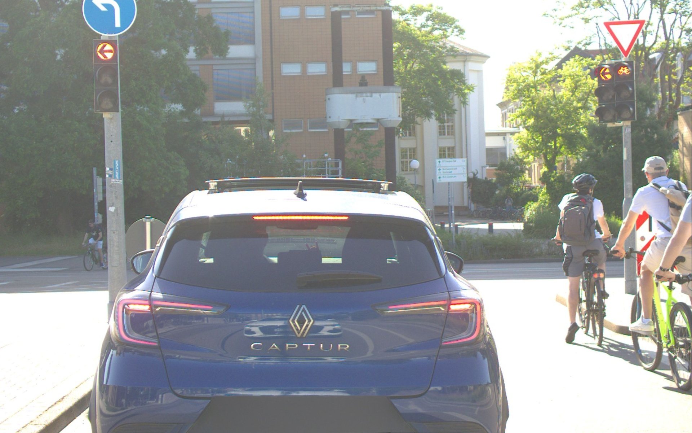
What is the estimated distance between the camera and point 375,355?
4.90m

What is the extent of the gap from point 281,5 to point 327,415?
76.0 m

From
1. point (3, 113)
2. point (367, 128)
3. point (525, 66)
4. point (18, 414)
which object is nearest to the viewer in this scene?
point (18, 414)

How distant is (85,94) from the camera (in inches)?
2085

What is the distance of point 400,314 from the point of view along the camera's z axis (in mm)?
4944

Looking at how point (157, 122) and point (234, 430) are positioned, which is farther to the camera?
point (157, 122)

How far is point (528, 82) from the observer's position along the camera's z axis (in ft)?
259

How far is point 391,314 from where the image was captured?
490cm

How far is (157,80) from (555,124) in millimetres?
30353

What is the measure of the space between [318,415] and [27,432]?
3.16 metres

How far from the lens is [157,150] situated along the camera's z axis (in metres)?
52.7

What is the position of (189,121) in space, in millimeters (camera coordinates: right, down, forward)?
(-7996, -4676, 64129)

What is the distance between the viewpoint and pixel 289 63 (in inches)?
3128

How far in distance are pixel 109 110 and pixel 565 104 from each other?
3290cm

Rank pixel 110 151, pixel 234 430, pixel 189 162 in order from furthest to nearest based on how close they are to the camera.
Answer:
pixel 110 151
pixel 189 162
pixel 234 430

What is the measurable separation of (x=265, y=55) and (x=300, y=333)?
75780 millimetres

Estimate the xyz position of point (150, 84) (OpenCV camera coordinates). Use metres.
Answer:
(-8.36, -5.47, 53.30)

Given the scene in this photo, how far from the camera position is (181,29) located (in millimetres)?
55937

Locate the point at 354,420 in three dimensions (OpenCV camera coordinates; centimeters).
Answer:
(4, 82, 489)

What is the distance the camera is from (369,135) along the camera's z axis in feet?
224

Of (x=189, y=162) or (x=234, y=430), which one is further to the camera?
(x=189, y=162)

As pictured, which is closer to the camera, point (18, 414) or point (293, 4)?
point (18, 414)

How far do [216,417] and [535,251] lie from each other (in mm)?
35494
